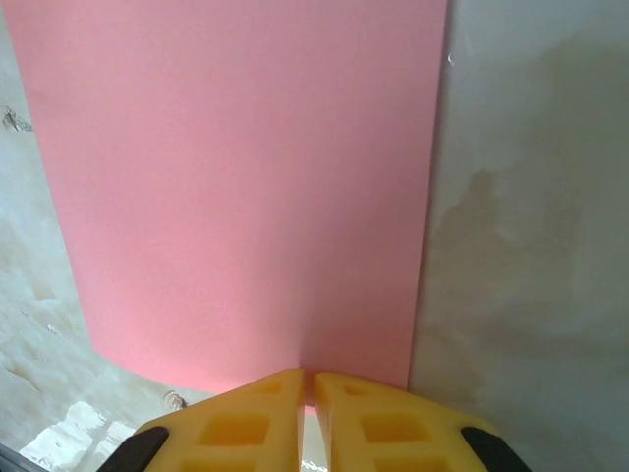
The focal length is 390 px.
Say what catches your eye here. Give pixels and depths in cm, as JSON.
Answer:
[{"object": "paper", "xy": [246, 177], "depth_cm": 7.5}]

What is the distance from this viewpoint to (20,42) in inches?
3.47

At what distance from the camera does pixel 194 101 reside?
0.074 metres

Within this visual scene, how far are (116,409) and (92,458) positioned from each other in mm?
60

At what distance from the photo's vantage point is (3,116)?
0.103 metres

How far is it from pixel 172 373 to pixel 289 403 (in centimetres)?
6.0

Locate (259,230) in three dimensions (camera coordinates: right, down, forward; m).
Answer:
(-0.011, -0.002, 0.079)

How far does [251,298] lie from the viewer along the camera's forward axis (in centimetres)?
8.9

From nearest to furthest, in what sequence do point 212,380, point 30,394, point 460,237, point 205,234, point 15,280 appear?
point 460,237 < point 205,234 < point 212,380 < point 15,280 < point 30,394

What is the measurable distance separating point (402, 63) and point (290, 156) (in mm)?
24

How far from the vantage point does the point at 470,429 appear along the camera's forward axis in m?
0.062

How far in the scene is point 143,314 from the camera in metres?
0.110

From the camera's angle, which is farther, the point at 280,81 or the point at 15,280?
the point at 15,280

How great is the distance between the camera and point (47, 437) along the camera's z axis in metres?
0.200

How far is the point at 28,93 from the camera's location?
0.308 ft

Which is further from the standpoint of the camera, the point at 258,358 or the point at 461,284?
the point at 258,358

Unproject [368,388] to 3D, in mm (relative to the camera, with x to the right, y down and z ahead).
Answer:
(11, 30, 78)

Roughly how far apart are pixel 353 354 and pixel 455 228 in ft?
0.118
